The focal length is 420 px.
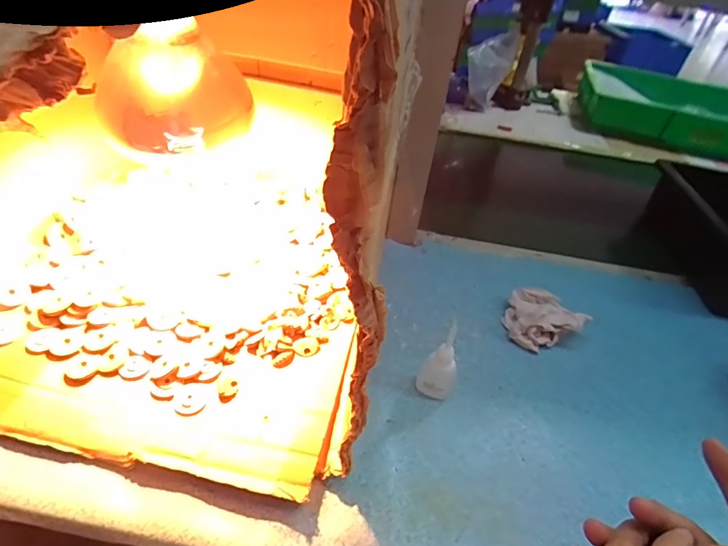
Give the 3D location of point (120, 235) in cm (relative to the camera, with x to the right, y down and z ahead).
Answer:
(-27.5, -4.2, 46.8)

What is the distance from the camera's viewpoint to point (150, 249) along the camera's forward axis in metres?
0.479

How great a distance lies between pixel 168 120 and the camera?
0.320m

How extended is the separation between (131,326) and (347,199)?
0.329 metres

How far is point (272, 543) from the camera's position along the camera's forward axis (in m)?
0.306

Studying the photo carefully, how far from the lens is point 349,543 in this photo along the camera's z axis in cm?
31.0

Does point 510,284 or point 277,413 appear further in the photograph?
point 510,284

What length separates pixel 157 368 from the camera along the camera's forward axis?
376mm

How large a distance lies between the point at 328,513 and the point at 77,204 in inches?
17.42

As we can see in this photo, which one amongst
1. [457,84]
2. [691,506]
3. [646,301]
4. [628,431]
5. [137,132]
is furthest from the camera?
[457,84]

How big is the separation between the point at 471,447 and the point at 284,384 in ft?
0.596

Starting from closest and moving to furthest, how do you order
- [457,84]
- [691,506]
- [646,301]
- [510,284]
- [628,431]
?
1. [691,506]
2. [628,431]
3. [510,284]
4. [646,301]
5. [457,84]

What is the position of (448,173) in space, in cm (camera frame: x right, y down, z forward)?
(20.9, -24.6, 102.2)

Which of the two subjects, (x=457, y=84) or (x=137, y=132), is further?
(x=457, y=84)

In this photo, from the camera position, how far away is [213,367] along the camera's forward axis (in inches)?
15.28

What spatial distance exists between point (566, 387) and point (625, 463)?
0.080 m

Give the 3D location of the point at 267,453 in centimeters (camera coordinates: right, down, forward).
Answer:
(-7.9, 14.9, 34.3)

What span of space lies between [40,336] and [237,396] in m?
0.195

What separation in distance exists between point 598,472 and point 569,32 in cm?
250.5

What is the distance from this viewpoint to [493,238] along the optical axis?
110.1 centimetres

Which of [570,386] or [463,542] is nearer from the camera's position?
[463,542]

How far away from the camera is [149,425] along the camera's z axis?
13.66 inches

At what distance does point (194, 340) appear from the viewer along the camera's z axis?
0.406m
